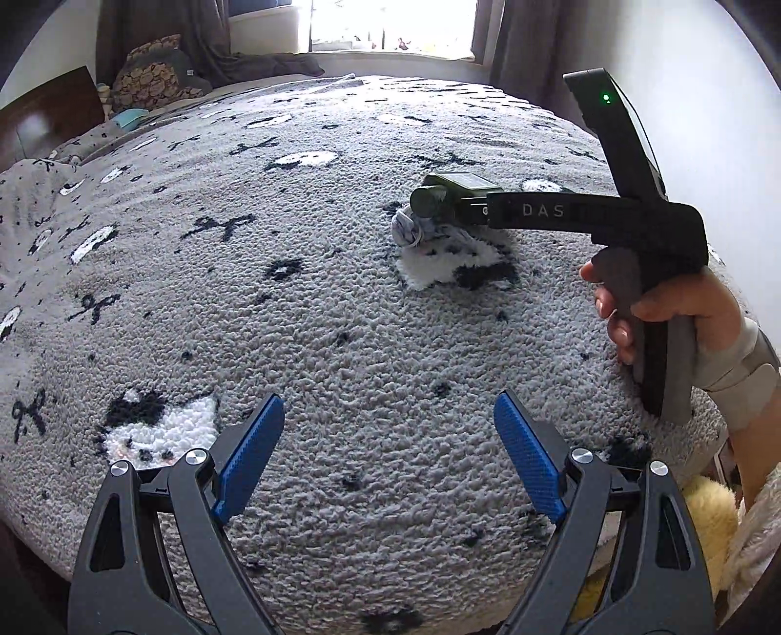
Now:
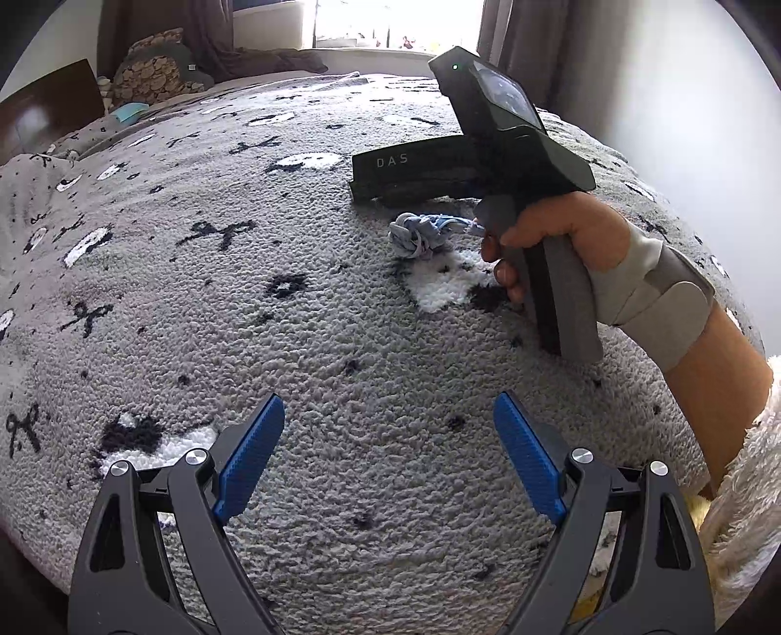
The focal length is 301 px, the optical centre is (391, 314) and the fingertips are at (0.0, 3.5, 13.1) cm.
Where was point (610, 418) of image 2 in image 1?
[598, 389]
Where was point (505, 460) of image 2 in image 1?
[490, 426]
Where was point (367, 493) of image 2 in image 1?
[356, 455]
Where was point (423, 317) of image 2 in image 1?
[410, 294]
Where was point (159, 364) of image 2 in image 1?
[164, 343]
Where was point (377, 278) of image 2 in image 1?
[368, 260]
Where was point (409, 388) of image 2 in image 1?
[396, 357]
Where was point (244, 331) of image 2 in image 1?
[244, 310]
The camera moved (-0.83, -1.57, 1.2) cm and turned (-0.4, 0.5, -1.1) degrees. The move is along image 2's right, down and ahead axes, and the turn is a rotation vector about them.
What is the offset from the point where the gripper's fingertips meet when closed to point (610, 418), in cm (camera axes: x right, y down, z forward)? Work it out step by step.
Same point in image 1: (598, 389)
Lens distortion: too large to triangulate
Estimated depth ≈ 14.0 cm
Right of the camera ≈ 13.4 cm
Down from the camera ≈ 6.4 cm
From the fingertips = (right, down, depth) - fingertips = (13.4, 6.4, 14.0) - (0.0, 3.5, 13.1) = (13.4, 2.9, 0.9) cm
If I closed now, would that point be between the fingertips? no
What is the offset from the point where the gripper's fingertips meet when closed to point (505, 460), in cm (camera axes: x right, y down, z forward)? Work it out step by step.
Same point in image 1: (490, 426)
Lens distortion: too large to triangulate
Estimated depth ≈ 12.9 cm
Right of the camera ≈ 5.7 cm
Down from the camera ≈ 7.2 cm
From the fingertips = (right, down, depth) - fingertips = (5.7, 7.2, 12.9) - (0.0, 3.5, 13.1) = (5.7, 3.7, -0.2) cm
If I closed now, would that point be between the fingertips? no
